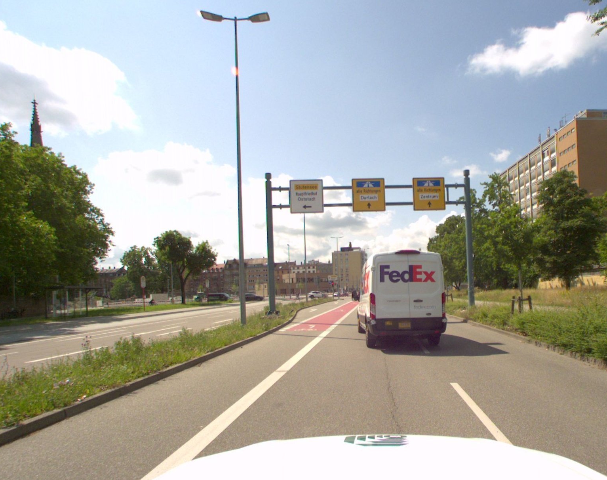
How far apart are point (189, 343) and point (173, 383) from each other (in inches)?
121

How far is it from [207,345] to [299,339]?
3389mm

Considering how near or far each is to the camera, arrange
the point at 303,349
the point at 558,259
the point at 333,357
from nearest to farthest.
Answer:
the point at 333,357 < the point at 303,349 < the point at 558,259

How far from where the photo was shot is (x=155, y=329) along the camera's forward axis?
2109 cm

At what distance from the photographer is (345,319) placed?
21.1 m

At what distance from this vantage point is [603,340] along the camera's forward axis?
612 cm

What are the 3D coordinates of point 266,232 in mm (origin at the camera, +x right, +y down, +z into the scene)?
(-1767, -304, 21038)

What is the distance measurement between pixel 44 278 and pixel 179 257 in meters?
15.3

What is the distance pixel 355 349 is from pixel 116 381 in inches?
214

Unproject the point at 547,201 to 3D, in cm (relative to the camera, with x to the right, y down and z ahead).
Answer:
(2161, -352, 3150)

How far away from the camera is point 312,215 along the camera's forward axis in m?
20.8

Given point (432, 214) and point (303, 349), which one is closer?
point (303, 349)

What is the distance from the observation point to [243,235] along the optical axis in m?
15.9

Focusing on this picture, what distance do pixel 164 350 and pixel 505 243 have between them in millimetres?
10937

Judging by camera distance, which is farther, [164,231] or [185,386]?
[164,231]

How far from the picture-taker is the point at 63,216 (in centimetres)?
3693

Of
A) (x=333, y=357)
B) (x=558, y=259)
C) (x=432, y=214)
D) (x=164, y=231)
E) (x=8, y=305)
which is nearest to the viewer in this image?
(x=333, y=357)

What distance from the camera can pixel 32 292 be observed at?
5237 cm

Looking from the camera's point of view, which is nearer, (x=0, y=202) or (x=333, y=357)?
(x=333, y=357)

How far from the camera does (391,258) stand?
9.29 metres

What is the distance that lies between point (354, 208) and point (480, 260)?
1305 inches

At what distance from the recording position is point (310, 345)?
1073cm

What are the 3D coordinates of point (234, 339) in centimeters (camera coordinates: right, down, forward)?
(-198, 292, 1166)
